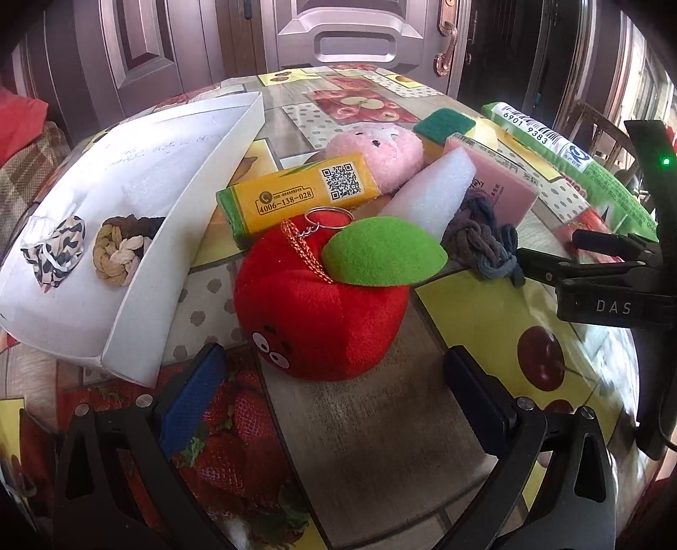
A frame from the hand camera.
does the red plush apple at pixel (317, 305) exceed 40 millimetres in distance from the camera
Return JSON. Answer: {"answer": true}
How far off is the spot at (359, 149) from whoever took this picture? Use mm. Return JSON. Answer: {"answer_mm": 151}
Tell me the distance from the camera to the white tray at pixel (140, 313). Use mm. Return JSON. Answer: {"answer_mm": 89}
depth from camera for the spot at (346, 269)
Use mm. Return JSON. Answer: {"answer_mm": 81}
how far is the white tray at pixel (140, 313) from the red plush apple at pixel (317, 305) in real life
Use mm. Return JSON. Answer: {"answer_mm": 81}
